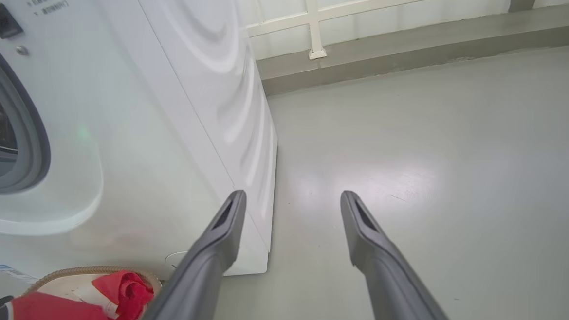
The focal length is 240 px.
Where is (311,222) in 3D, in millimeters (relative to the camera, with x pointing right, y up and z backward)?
(55, -132, -507)

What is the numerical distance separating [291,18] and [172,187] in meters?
0.84

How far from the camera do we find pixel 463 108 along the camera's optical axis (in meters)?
0.66

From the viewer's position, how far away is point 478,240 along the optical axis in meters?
0.41

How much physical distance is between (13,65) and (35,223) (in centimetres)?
28.6

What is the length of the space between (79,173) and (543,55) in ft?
4.13

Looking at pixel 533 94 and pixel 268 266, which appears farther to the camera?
pixel 533 94

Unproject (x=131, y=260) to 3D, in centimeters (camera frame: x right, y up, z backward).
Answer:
(-25.7, -16.9, -39.2)

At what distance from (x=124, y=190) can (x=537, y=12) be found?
1.43 meters

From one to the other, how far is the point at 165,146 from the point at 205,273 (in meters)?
0.19

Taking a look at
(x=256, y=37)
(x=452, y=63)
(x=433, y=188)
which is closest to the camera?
(x=433, y=188)

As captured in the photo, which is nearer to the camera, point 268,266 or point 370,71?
point 268,266

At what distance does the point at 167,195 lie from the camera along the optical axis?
0.892 feet

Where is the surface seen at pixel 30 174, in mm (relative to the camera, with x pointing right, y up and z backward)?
(-316, -19, -282)

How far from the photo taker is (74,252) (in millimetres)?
379

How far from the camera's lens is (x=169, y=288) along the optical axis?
0.200 feet

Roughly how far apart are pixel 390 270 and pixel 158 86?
211 millimetres

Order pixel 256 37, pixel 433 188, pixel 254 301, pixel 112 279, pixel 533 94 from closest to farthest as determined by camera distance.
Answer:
pixel 112 279 → pixel 254 301 → pixel 433 188 → pixel 533 94 → pixel 256 37

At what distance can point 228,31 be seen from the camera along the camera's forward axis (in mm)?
389

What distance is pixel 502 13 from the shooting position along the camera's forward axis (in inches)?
36.05

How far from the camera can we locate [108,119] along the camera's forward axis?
0.669 ft

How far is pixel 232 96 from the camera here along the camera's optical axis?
0.36 meters

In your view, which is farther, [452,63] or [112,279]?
[452,63]
